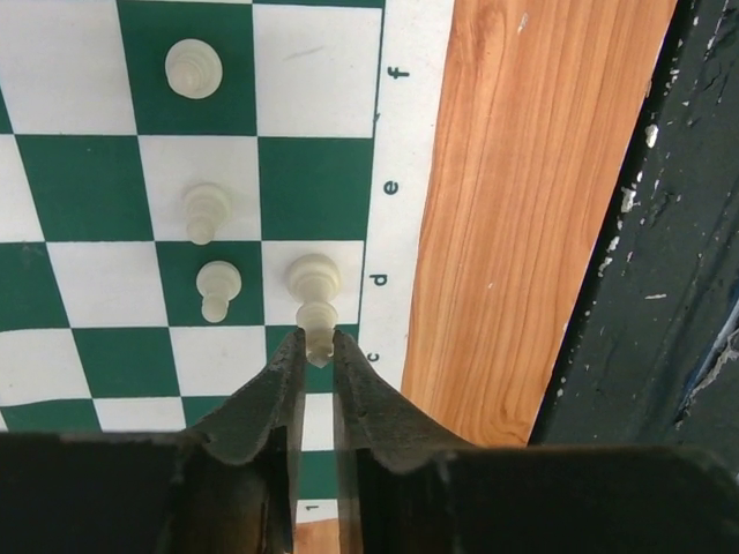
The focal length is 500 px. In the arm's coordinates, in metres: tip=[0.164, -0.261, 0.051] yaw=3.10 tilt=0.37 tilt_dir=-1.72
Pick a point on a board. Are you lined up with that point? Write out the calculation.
Board: at (21, 149)
Spot straight below the gripper: (316, 295)
Error right in the picture ≈ -0.091 m
Error up in the picture ≈ 0.047 m
Picture right, in the arm's axes = (cos(yaw), sin(yaw)) = (cos(3.10), sin(3.10)) = (-0.999, 0.042)
Picture up, in the arm's axes = (-sin(yaw), cos(yaw)) = (-0.042, -0.999)
Move = error right · picture right + error up · picture up = -0.091 · (-0.999, 0.042) + 0.047 · (-0.042, -0.999) = (0.089, -0.051) m
Target = tip + move = (0.164, -0.261) + (0.089, -0.051) = (0.253, -0.312) m
Distance to move = √(0.089² + (-0.051)²) = 0.103 m
Lined up (within 0.02 m)? 0.103 ≥ 0.02, so no
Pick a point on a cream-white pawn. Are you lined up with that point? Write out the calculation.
Cream-white pawn: at (218, 277)
Spot straight below the gripper: (316, 295)
Error right in the picture ≈ -0.034 m
Error up in the picture ≈ 0.002 m
Picture right, in the arm's axes = (cos(yaw), sin(yaw)) = (cos(3.10), sin(3.10)) = (-0.999, 0.042)
Picture up, in the arm's axes = (-sin(yaw), cos(yaw)) = (-0.042, -0.999)
Move = error right · picture right + error up · picture up = -0.034 · (-0.999, 0.042) + 0.002 · (-0.042, -0.999) = (0.034, -0.003) m
Target = tip + move = (0.164, -0.261) + (0.034, -0.003) = (0.198, -0.264) m
Distance to move = √(0.034² + (-0.003)²) = 0.034 m
Lined up (within 0.02 m)? 0.034 ≥ 0.02, so no
